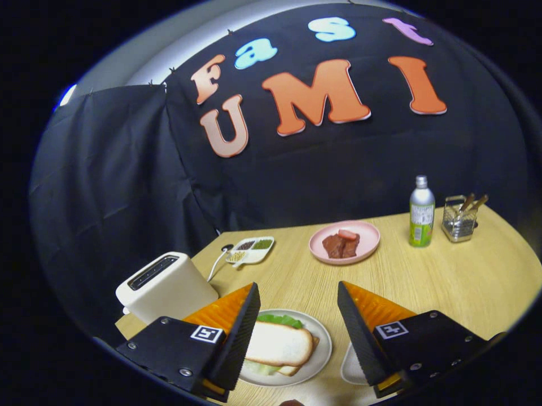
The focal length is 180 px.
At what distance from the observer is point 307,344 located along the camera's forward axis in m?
0.175

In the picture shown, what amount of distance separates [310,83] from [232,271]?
2.620ft

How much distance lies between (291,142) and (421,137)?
0.493m

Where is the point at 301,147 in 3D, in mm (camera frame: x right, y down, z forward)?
(112, -249, 685)

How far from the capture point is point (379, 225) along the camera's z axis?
501 millimetres

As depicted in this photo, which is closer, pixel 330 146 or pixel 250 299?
pixel 250 299

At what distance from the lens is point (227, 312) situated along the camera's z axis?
9.4cm

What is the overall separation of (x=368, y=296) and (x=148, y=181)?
1.173m

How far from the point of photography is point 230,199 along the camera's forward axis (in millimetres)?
1024

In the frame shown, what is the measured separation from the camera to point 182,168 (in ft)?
3.518

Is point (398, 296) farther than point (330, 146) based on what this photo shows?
No

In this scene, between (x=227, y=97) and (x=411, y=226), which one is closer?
(x=411, y=226)

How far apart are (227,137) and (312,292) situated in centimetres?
83.2

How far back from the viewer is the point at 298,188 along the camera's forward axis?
768 millimetres

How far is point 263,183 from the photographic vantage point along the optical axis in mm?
854

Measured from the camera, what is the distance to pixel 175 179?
104.1cm

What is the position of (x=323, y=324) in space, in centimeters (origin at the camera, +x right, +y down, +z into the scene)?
(8.1, 23.8, 24.1)

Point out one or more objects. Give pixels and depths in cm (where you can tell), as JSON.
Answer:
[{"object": "white toaster", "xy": [165, 288], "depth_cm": 27.3}, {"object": "pink plate", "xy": [368, 239], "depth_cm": 44.3}, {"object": "wire basket", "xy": [459, 221]}, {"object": "white plate", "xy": [320, 352]}, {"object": "bottle", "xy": [422, 211], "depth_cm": 29.1}, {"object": "light wooden table", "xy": [439, 276], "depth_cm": 21.2}]
